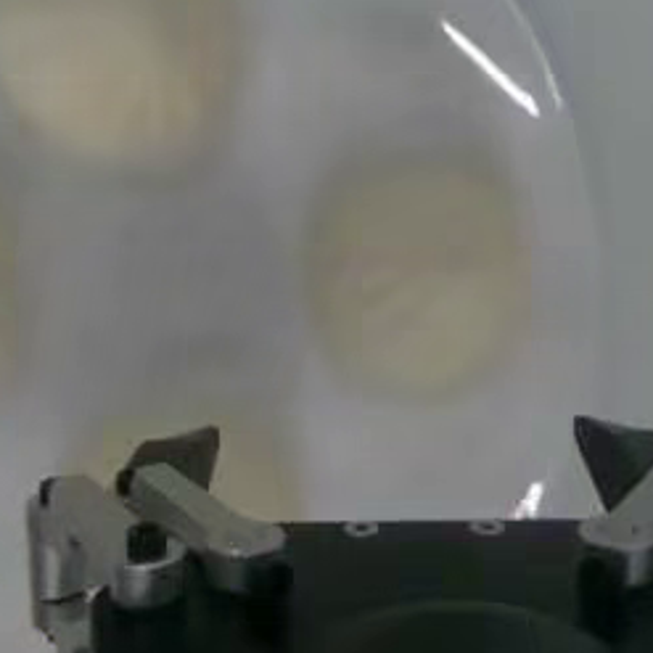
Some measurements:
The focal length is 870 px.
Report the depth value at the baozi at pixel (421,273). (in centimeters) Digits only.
31.7

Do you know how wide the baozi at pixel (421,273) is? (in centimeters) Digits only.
8.4

